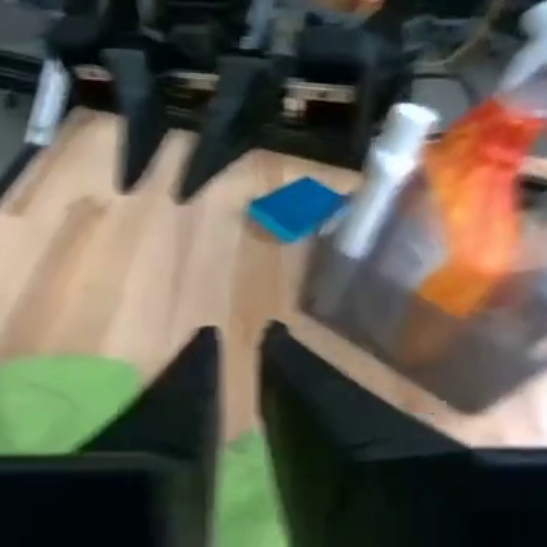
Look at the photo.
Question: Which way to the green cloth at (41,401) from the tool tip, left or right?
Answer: left

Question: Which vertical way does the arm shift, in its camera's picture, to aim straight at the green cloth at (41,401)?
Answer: down

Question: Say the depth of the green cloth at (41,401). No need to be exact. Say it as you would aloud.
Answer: thirty-three centimetres

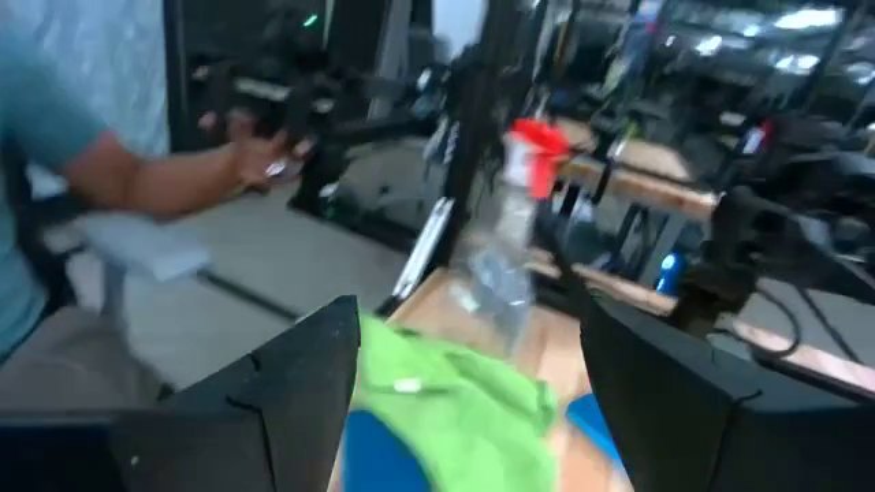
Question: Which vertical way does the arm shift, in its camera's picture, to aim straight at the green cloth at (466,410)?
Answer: down

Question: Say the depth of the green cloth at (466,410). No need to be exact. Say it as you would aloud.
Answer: forty-two centimetres

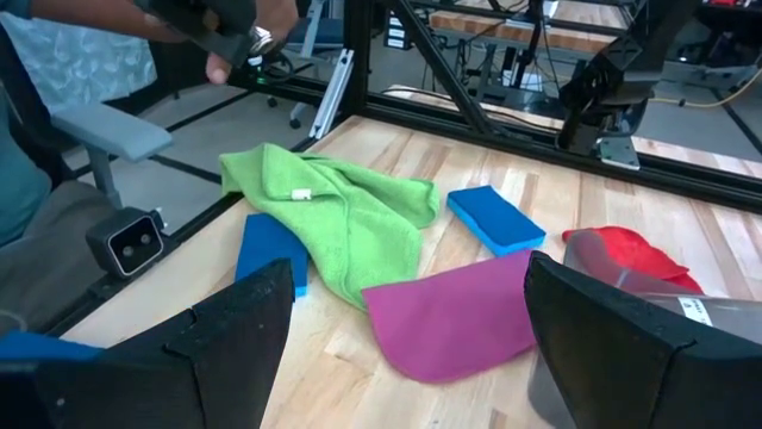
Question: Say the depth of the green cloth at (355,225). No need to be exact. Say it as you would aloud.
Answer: forty-one centimetres

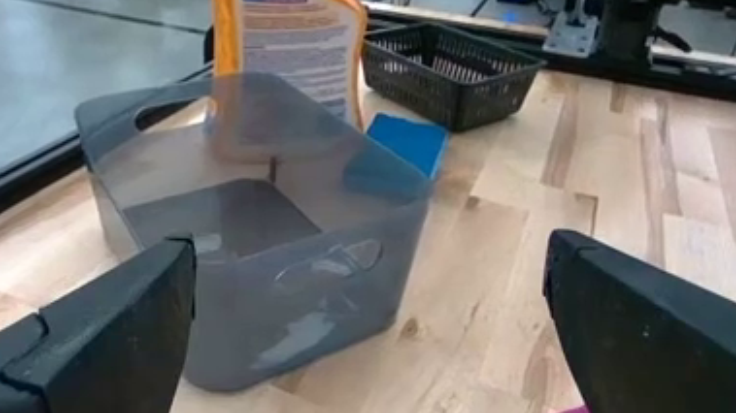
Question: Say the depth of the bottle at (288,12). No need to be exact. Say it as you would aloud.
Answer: forty-five centimetres

